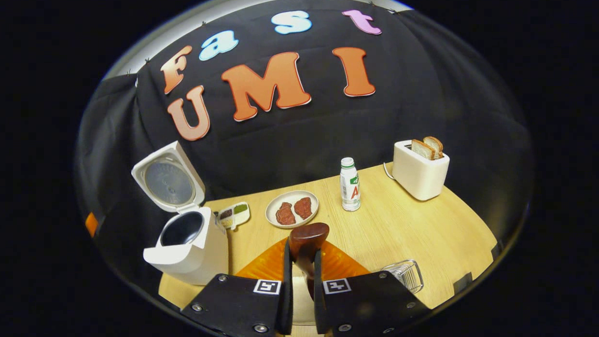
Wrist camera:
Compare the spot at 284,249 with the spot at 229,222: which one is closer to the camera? the spot at 284,249
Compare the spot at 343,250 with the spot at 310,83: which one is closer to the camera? the spot at 343,250
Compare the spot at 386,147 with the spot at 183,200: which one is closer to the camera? the spot at 183,200
